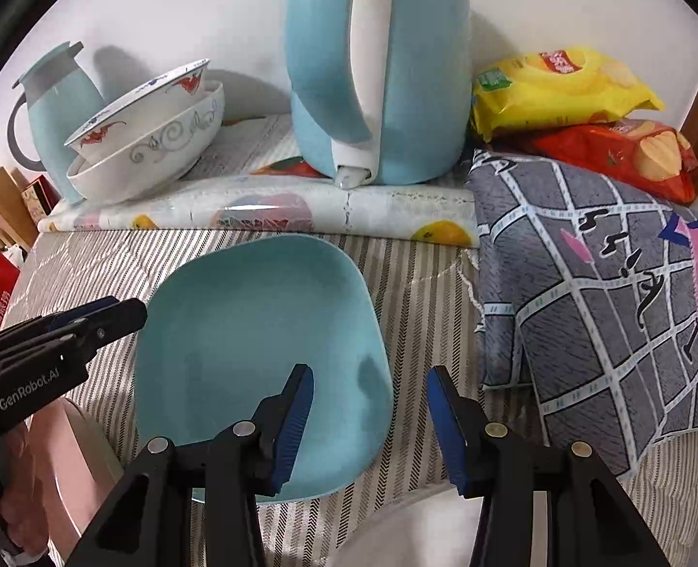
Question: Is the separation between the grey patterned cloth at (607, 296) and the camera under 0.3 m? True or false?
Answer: true

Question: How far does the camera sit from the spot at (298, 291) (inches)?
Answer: around 6.6 in

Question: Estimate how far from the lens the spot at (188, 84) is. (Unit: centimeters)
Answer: around 20.1 cm

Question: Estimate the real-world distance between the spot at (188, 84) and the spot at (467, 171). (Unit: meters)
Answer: around 0.264 m

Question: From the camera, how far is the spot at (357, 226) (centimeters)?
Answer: around 18.8 cm

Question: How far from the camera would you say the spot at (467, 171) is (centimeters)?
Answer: around 22.3 cm

